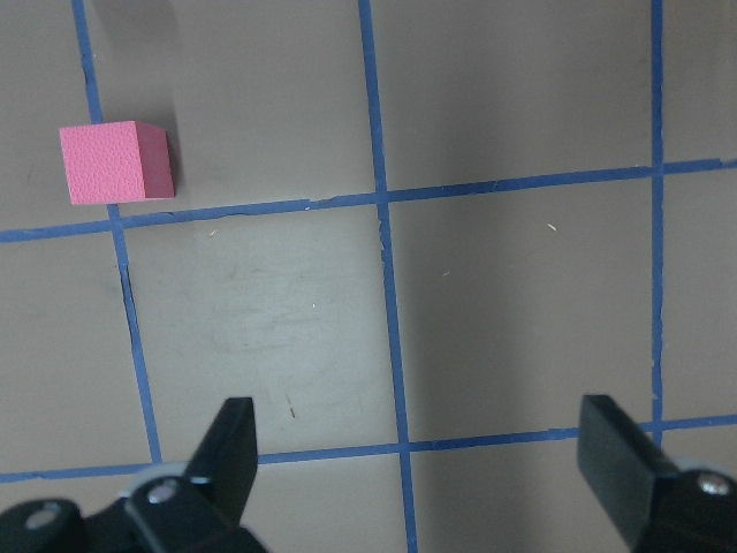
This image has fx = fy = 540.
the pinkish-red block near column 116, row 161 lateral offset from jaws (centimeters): 21.8 to the left
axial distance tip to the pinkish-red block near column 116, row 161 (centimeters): 26.8
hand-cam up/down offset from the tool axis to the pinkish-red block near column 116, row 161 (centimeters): 7.1 up
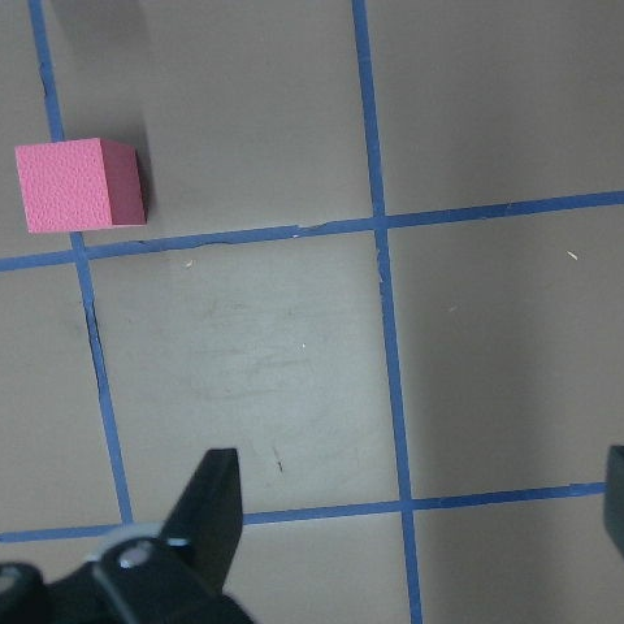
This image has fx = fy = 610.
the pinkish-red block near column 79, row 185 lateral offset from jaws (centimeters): 22.0 to the left
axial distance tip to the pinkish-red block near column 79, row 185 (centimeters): 26.8
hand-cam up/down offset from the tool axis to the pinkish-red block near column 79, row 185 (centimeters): 6.9 up
